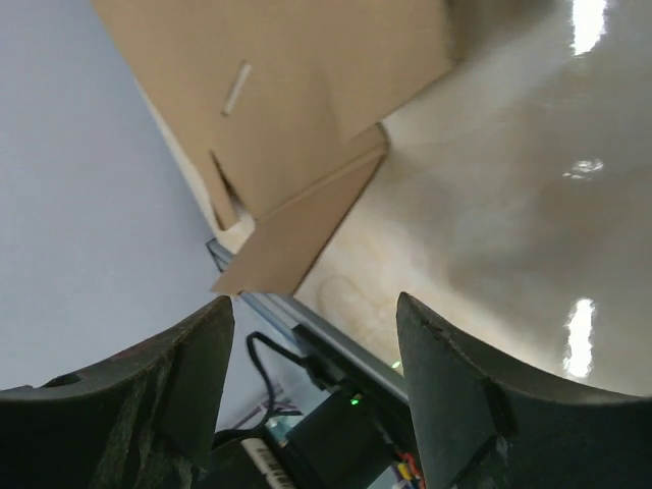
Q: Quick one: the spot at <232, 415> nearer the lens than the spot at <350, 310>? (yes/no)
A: No.
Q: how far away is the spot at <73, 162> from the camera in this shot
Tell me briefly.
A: It's about 39.8 cm away.
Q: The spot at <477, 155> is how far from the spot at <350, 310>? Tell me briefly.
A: I get 15.2 cm.
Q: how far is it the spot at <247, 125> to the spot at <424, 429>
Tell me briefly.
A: 17.5 cm or so.
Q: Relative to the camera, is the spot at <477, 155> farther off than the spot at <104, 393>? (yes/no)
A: Yes.
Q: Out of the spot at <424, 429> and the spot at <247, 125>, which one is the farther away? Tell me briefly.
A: The spot at <247, 125> sits farther back.
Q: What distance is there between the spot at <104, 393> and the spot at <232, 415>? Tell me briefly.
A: Around 61.0 cm.
